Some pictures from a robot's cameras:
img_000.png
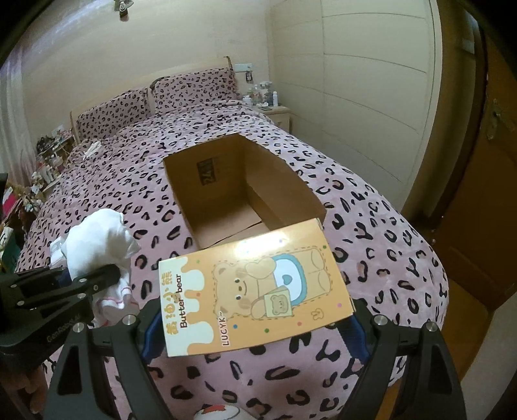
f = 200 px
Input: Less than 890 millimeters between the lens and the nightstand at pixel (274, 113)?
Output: No
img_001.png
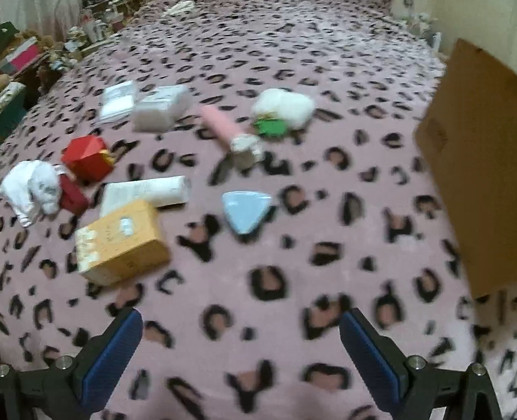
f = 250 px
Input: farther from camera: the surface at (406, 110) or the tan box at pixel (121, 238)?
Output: The surface at (406, 110)
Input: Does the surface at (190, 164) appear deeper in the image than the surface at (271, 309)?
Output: Yes
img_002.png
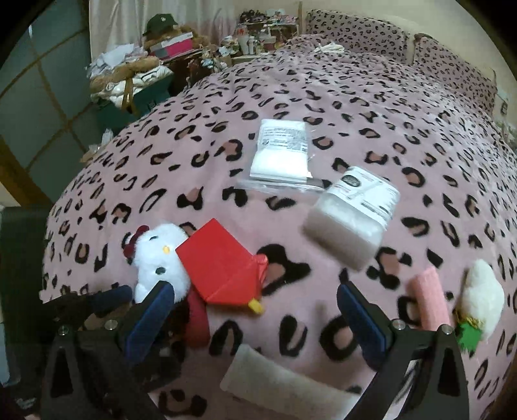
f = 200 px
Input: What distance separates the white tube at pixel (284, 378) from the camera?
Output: Approximately 110 millimeters
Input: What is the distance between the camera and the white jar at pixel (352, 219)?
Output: Approximately 132 millimeters
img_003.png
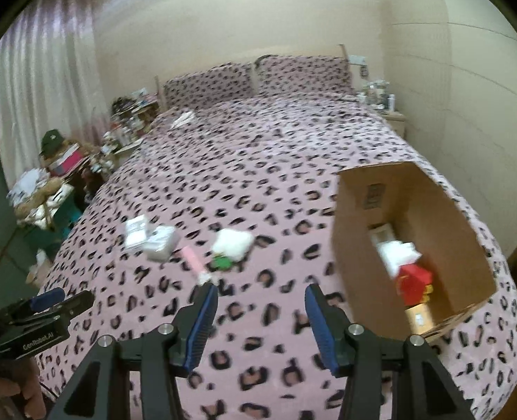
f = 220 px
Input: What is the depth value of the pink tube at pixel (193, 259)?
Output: Approximately 381 millimeters
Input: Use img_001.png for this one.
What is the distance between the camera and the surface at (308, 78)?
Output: Approximately 387 millimeters
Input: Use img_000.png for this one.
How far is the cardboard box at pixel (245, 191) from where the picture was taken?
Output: Approximately 414 millimeters
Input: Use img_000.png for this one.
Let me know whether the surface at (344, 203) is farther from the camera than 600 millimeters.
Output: No
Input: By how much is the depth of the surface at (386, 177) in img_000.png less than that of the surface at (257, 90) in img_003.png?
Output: 661 millimeters
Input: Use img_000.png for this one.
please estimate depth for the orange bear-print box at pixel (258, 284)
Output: Approximately 74 millimeters
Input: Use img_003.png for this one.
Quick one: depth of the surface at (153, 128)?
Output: Approximately 1308 millimeters
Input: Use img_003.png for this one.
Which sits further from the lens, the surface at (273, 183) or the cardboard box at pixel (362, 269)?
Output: The surface at (273, 183)
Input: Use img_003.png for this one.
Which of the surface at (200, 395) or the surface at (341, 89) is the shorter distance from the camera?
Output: The surface at (200, 395)
